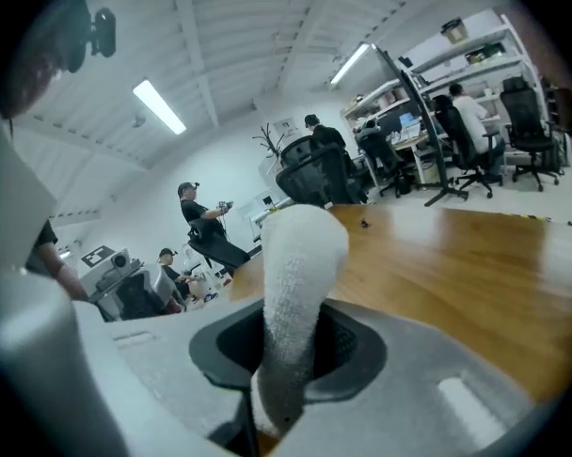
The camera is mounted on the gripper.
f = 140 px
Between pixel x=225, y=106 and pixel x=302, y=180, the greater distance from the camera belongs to pixel x=225, y=106.
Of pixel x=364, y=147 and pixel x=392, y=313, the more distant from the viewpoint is pixel x=364, y=147.
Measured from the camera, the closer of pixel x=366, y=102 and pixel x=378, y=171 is pixel x=378, y=171.
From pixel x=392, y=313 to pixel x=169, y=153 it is 3.68 m.
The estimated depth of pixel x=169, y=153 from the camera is 2.25 m.
